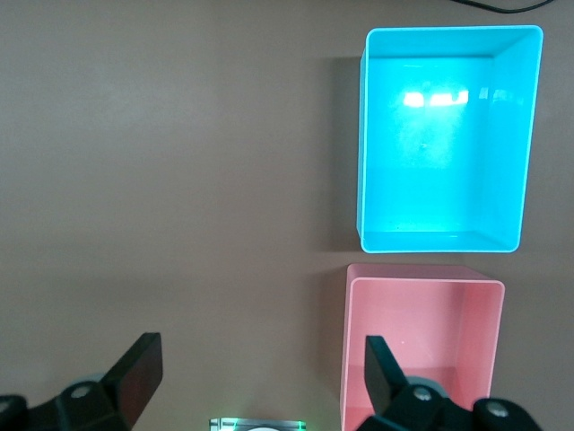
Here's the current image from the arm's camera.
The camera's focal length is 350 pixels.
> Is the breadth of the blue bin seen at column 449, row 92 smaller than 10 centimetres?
no
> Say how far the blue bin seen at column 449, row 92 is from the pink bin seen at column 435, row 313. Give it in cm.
Around 39.7 centimetres, point to point.
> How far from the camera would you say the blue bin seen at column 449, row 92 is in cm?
Roughly 58.1 centimetres.
